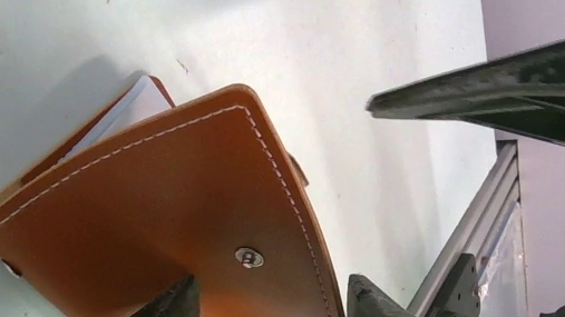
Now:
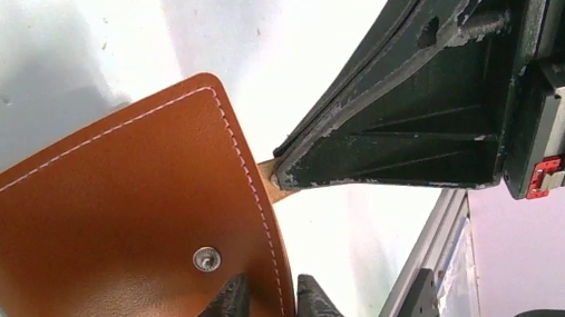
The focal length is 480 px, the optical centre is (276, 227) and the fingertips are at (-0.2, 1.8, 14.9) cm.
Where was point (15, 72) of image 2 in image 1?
[9, 24]
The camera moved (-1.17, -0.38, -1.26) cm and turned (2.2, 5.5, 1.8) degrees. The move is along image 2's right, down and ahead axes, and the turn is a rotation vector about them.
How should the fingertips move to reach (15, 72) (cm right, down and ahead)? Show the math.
Same point in image 1: (9, 24)
Lens distortion: small
Corrected for the turn = (9, 24) rotated by (-2.2, -5.5, -1.8) degrees = (-57, 43)
Disparity in x = -57 - 15 = -72 px
Pixels from centre = -57 - 276 = -333 px
Depth = (focal length * move right - pixels from centre * move ahead) / disparity = (480 * (-1.17) - (-333) * (-1.26)) / (-72) = (-561.6 - 419.58) / (-72) = -981.18 / (-72) = 13.6 cm
Right of the camera = (x - centre x) * depth / focal length = (15 - 276) * 13.6 / 480 = -7.4 cm
Down from the camera = (y - centre y) * depth / focal length = (72 - 227) * 13.6 / 480 = -4.4 cm
Offset = (right, down, depth) - fingertips = (-7.4, -4.4, 13.6) - (-0.2, 1.8, 14.9) = (-7.2, -6.2, -1.3) cm
Would the fingertips close on that exact spot? no
